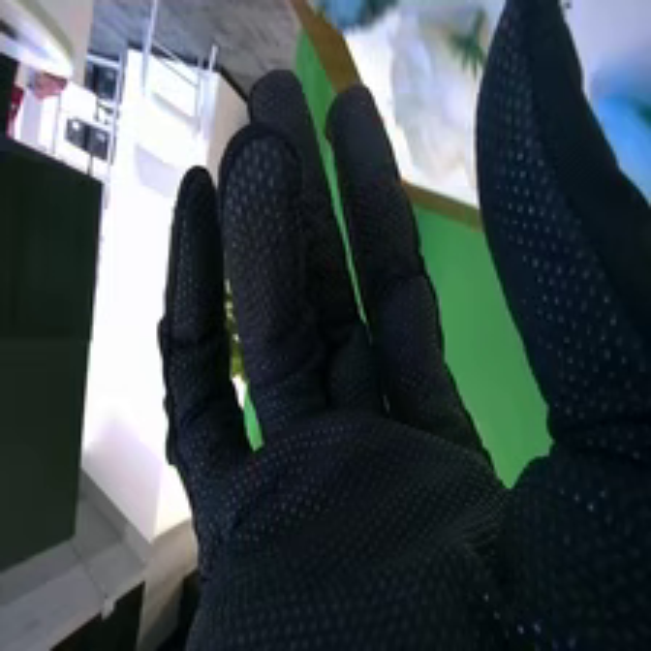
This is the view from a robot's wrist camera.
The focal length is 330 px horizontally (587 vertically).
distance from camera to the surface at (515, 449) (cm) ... 68
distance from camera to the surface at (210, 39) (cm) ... 278
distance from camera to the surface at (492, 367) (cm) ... 71
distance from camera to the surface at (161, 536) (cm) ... 327
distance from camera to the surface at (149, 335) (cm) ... 322
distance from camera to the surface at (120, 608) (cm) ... 302
